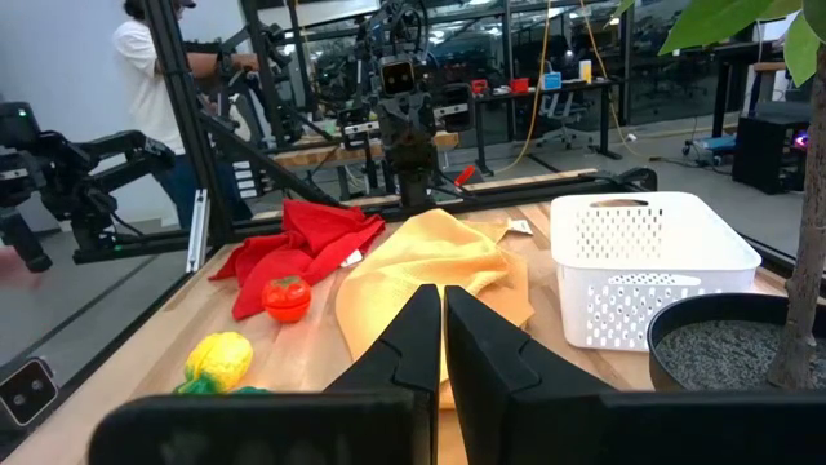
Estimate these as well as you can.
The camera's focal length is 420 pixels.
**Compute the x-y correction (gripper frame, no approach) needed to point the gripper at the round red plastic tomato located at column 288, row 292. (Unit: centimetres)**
It's 14.6 cm left and 17.1 cm down in the gripper's frame.

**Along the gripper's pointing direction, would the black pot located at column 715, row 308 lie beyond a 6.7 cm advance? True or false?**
True.

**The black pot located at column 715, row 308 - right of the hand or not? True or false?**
True.

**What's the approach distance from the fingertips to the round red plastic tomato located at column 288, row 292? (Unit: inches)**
Roughly 12.4 in.

